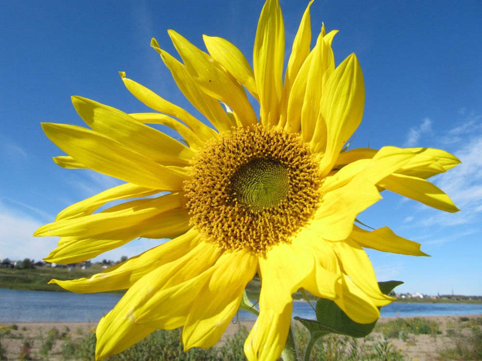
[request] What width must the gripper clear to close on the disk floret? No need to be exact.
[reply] About 77 mm across.
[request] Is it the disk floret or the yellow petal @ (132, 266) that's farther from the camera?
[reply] The disk floret lies farther out.
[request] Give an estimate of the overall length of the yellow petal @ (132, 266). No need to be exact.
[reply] Approximately 84 mm.
